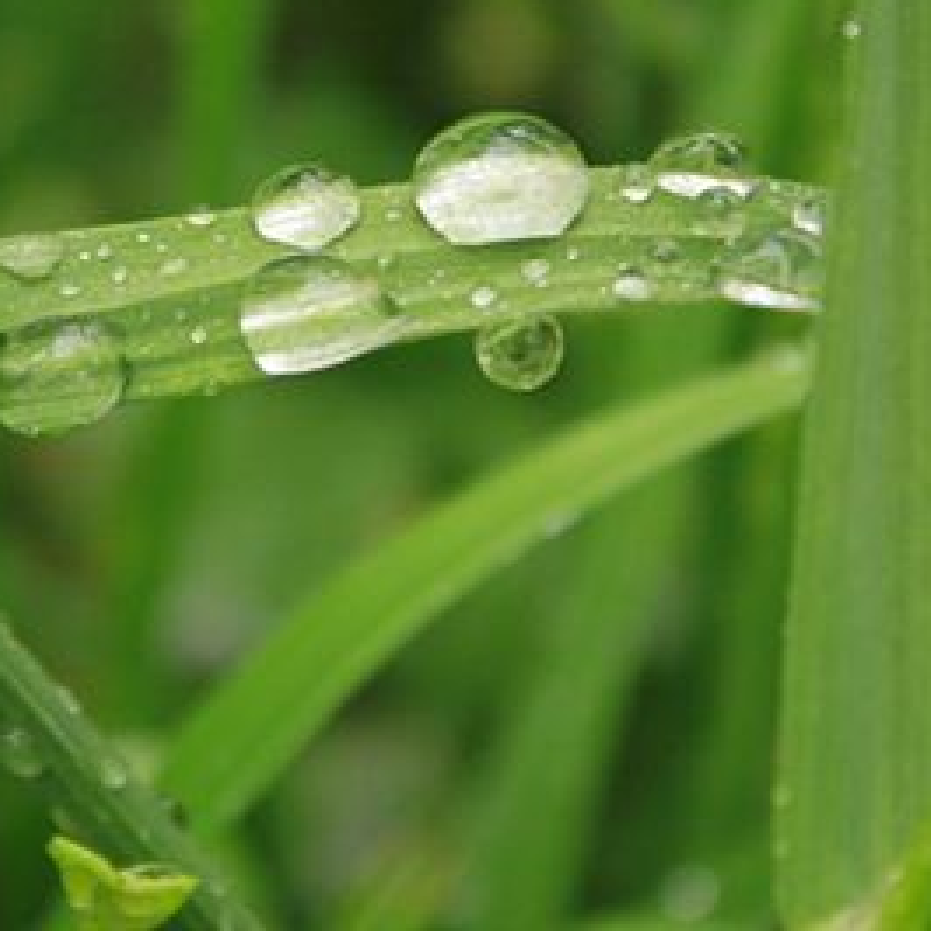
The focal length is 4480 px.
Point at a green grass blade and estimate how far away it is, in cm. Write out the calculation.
Position in the image: (442, 579)
Opposite edges: (162, 775), (792, 355)
Span in pixels = √((792 - 162)² + (775 - 355)²) = 757 px
Physical span ≈ 2.5 cm
Distance from the camera = focal length · physical span / span in pixels = 4480 · 2.5 / 757 = 14.8 cm
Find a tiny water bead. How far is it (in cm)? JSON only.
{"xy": [498, 180], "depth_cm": 11.3}
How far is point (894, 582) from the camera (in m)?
0.110
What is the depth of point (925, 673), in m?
0.110
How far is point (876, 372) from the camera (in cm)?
11.0
